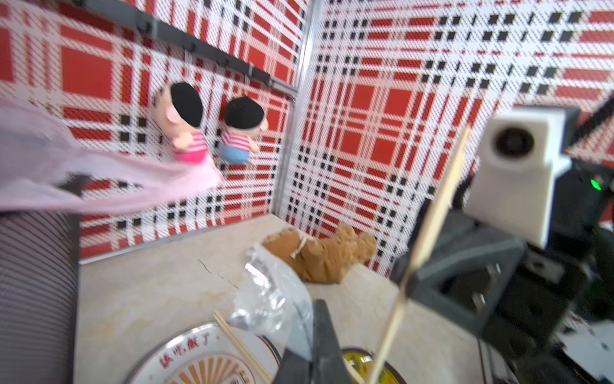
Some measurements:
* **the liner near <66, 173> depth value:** 17.4 centimetres
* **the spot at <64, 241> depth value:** 18.2 centimetres
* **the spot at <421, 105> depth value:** 62.6 centimetres
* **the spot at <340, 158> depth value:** 77.9 centimetres
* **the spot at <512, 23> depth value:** 51.2 centimetres
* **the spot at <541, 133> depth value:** 12.5 centimetres
